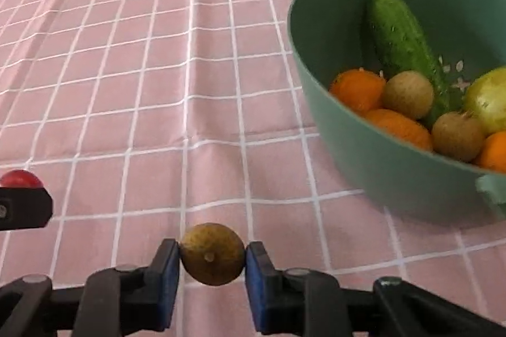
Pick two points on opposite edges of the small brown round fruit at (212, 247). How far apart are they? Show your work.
Actual span ≈ 2.1 cm
Opposite edges: (212, 223), (212, 285)
Apparent span = 285 - 223 = 62 px
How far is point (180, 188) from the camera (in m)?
0.246
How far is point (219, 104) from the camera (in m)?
0.290
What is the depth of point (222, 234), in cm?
13.5
